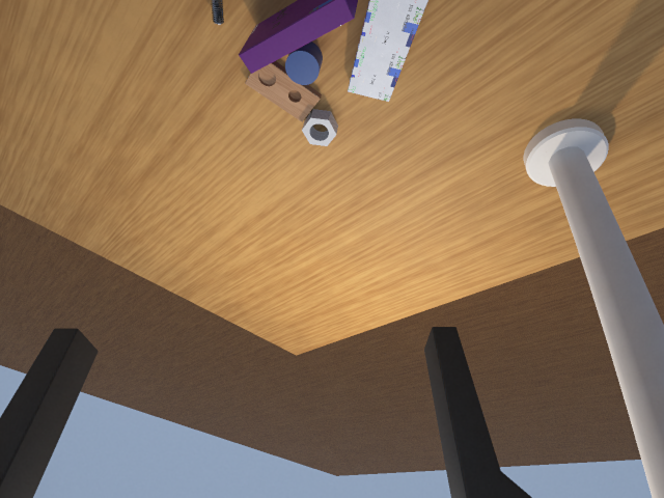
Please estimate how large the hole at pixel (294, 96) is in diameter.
1.6 cm
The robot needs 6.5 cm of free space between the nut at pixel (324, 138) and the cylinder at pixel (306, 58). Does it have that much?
no
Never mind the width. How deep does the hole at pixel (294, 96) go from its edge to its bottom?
0.8 cm
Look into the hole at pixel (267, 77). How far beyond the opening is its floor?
0.5 cm
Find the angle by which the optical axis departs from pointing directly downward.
51°
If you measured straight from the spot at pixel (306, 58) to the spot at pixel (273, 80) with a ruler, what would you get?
6.3 cm
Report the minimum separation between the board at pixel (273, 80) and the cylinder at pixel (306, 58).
0.7 cm
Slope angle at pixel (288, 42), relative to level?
0°
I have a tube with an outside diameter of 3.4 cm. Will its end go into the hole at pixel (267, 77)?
no
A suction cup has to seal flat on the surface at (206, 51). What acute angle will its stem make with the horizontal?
90°
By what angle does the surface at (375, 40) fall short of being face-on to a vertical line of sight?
16°
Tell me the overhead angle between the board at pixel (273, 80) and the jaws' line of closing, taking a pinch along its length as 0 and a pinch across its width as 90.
35°
